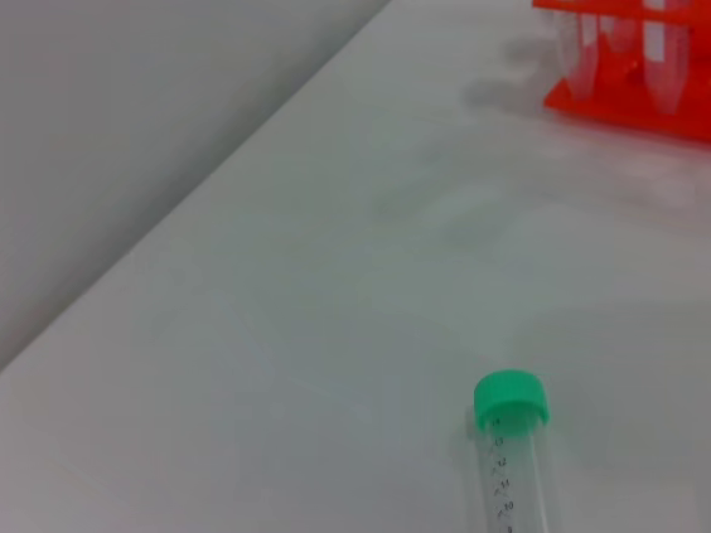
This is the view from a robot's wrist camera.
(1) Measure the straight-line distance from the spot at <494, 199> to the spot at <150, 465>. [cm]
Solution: About 16.7 centimetres, straight-line.
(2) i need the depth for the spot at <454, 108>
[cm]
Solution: Depth: 36.6 centimetres.
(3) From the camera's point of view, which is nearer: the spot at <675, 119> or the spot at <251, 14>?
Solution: The spot at <675, 119> is closer.
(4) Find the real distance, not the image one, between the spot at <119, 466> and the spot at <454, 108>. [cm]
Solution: Around 21.7 centimetres.
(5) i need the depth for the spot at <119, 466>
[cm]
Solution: Roughly 26.8 centimetres.
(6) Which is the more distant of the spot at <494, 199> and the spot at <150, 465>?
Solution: Farther: the spot at <494, 199>
